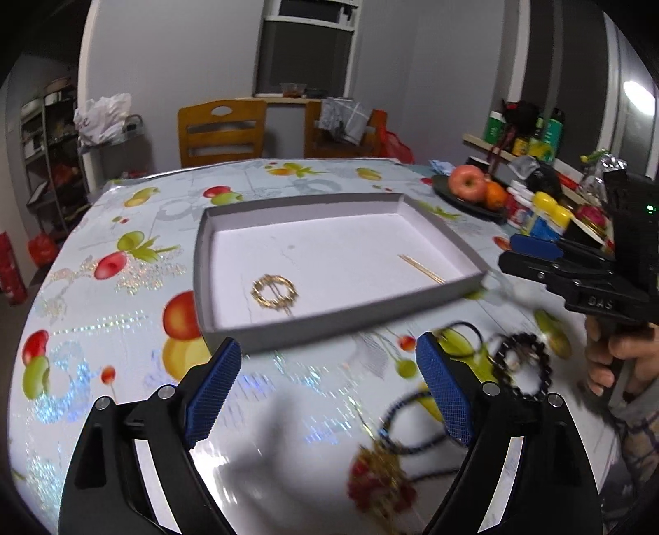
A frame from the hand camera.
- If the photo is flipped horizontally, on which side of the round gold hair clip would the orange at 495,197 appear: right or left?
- Left
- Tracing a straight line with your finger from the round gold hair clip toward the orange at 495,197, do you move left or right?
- Right
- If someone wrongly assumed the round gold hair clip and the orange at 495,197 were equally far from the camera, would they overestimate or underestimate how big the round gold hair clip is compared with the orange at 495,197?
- Overestimate
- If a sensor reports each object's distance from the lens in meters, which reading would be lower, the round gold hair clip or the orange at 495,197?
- The round gold hair clip
